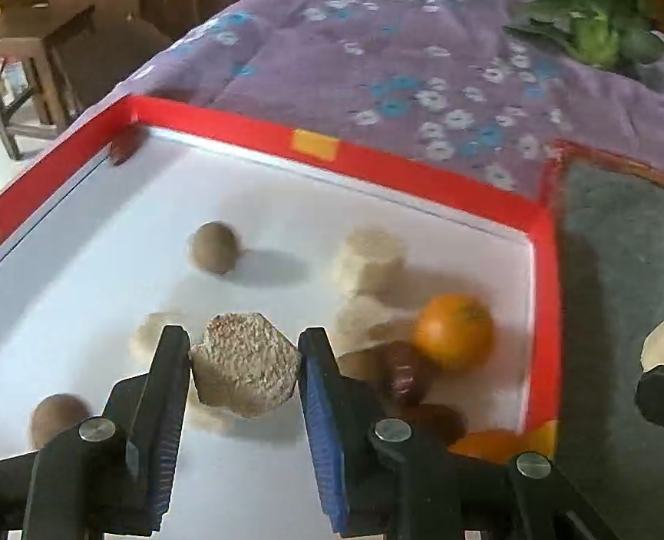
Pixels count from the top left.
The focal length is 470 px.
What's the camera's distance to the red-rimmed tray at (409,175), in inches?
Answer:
9.7 inches.
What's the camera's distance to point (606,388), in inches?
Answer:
7.6 inches.
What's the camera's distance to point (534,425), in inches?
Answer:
6.4 inches.
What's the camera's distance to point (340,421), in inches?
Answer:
3.5 inches.
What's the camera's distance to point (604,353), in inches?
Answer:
8.1 inches.
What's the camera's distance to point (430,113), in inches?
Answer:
12.7 inches.
